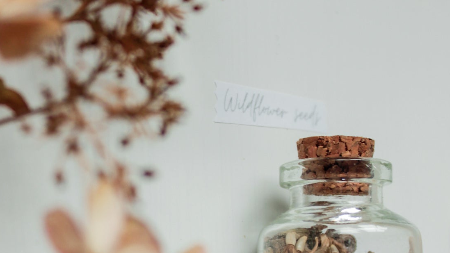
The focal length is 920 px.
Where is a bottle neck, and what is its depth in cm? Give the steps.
Location: (334, 198)
Edge pixels: (289, 198), (382, 197)
Size in pixels = sqrt((382 - 289)**2 + (198 - 197)**2) = 93 px
Real size ~ 1.5 cm
Distance = focal length * real size / size in pixels = 920 * 1.5 / 93 = 14.8 cm
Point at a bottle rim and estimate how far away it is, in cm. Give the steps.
Location: (334, 174)
Edge pixels: (279, 173), (391, 169)
Size in pixels = sqrt((391 - 279)**2 + (173 - 169)**2) = 112 px
Real size ~ 1.8 cm
Distance = focal length * real size / size in pixels = 920 * 1.8 / 112 = 14.8 cm
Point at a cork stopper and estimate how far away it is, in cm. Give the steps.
Location: (336, 168)
Edge pixels: (298, 156), (370, 170)
Size in pixels = sqrt((370 - 298)**2 + (170 - 156)**2) = 73 px
Real size ~ 1.1 cm
Distance = focal length * real size / size in pixels = 920 * 1.1 / 73 = 13.9 cm
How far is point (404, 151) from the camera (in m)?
0.173
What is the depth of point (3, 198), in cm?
13.5
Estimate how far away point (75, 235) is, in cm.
9.4
